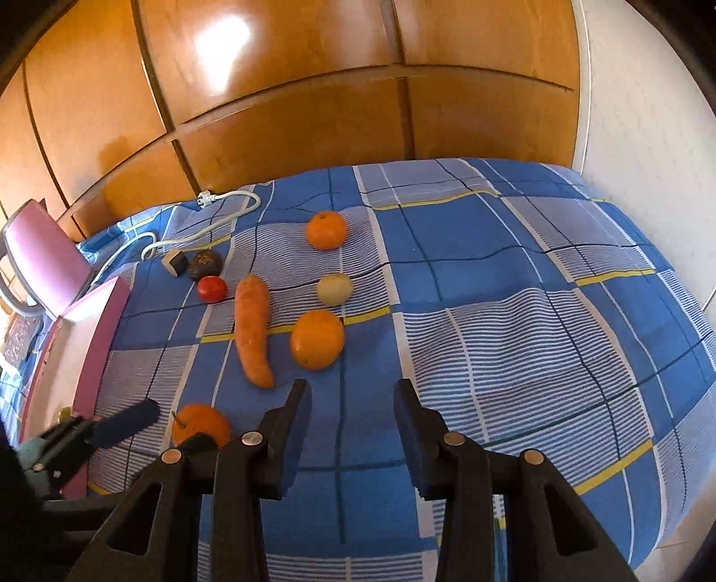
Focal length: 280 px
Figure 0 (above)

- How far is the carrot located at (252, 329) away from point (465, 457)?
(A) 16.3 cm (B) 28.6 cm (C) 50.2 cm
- A
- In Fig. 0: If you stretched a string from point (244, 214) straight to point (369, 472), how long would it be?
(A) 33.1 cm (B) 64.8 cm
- A
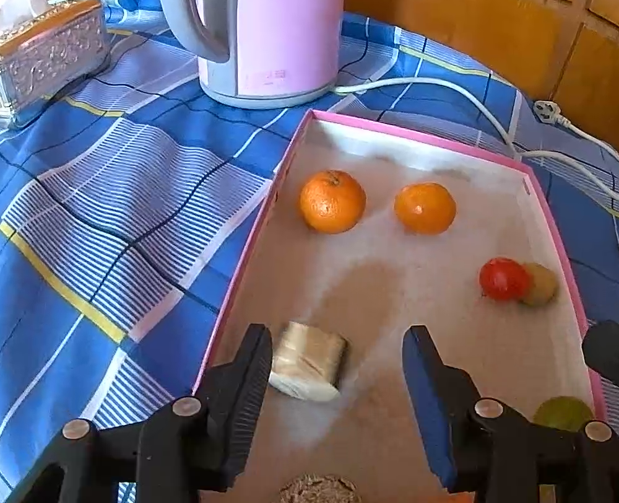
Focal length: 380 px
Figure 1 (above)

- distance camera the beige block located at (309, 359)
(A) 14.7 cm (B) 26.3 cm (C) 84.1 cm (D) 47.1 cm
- A
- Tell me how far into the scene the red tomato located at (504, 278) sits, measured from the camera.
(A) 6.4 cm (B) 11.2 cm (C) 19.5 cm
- C
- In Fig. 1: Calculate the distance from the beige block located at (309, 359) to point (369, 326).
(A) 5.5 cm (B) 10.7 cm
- A
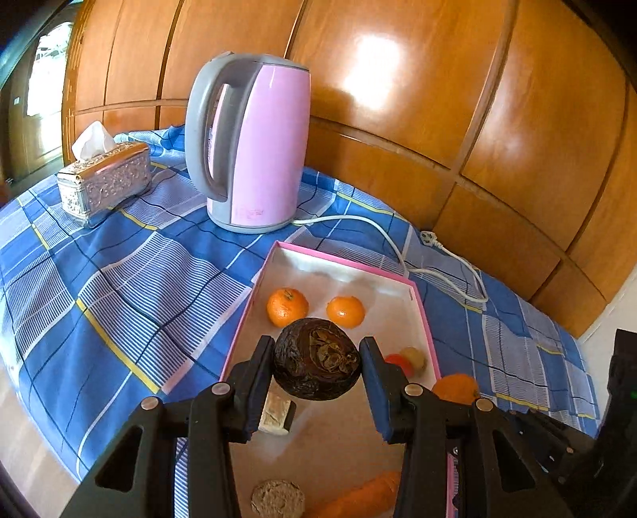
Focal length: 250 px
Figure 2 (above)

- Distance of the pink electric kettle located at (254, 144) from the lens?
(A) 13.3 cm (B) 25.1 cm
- B
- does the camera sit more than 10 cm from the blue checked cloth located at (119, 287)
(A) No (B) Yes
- B
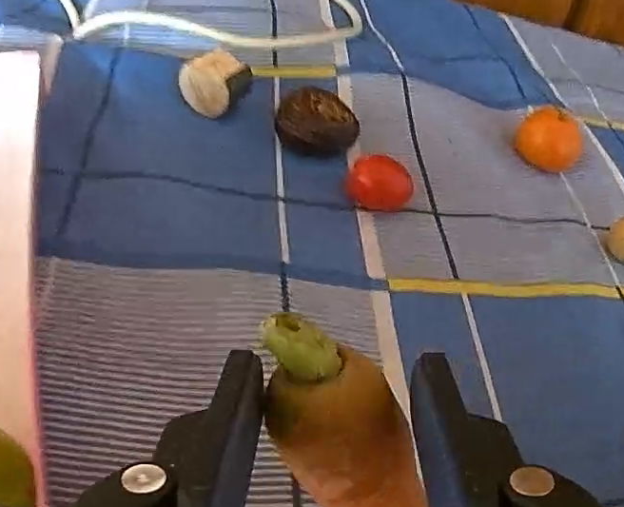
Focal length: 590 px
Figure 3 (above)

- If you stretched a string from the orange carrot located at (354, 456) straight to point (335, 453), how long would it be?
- 0.4 cm
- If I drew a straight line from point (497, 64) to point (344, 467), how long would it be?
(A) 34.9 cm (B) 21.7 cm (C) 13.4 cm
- A
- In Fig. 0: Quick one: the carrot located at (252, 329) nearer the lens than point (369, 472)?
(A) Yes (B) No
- B
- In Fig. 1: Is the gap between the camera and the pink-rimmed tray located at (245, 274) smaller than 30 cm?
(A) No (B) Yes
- B
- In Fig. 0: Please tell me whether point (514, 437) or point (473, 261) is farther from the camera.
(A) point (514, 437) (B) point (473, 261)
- B
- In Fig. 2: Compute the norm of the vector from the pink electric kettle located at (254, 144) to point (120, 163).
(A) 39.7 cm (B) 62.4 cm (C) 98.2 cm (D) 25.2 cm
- D
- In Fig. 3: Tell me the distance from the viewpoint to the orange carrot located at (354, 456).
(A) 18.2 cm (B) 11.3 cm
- B
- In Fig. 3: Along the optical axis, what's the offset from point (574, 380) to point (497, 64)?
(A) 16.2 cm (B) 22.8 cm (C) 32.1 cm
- A
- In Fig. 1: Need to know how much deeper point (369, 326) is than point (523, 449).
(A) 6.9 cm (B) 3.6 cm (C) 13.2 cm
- C
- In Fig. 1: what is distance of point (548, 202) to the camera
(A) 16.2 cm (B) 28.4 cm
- B
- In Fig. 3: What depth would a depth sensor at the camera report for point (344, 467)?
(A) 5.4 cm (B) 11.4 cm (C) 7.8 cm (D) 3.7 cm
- B
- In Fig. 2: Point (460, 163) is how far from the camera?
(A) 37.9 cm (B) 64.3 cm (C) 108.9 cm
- A
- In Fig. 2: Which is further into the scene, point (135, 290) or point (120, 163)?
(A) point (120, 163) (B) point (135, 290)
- A
